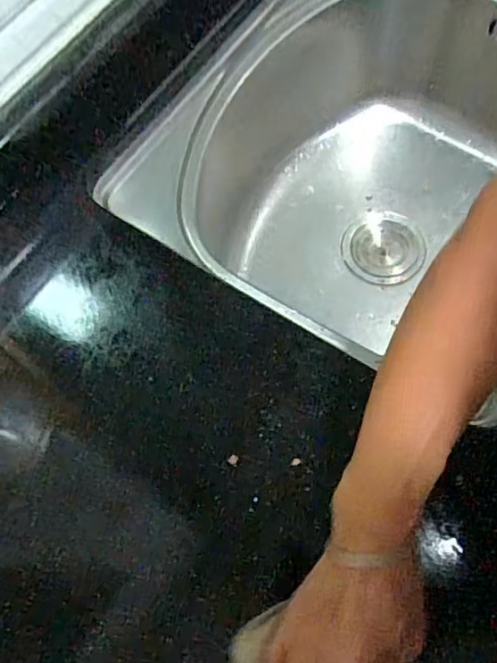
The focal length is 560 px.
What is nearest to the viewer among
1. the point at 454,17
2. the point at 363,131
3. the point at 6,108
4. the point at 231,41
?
the point at 6,108

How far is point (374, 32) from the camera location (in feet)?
2.466

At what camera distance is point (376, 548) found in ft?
1.061

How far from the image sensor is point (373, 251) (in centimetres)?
75.5

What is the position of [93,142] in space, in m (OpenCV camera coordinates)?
(-0.138, -0.167, 0.565)

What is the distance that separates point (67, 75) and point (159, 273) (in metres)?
0.192

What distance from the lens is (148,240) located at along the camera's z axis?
1.663 ft

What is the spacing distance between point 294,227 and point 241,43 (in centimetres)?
21.9

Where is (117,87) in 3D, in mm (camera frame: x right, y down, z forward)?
(-116, -218, 573)

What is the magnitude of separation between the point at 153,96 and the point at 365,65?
0.335m

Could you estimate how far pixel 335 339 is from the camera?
492 mm

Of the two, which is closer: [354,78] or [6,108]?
[6,108]

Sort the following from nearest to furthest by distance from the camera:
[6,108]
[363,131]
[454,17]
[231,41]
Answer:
[6,108] < [231,41] < [454,17] < [363,131]

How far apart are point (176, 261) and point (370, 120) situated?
449 mm

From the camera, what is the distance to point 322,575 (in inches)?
13.01

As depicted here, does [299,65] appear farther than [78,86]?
Yes

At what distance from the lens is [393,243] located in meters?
0.755

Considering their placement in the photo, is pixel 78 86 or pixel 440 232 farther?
pixel 440 232

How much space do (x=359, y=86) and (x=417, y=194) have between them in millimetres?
166

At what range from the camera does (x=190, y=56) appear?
609 millimetres

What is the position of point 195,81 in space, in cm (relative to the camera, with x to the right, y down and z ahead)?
(-4.8, -24.3, 61.9)

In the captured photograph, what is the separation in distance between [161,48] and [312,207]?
0.282m

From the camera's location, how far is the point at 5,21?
19.62 inches
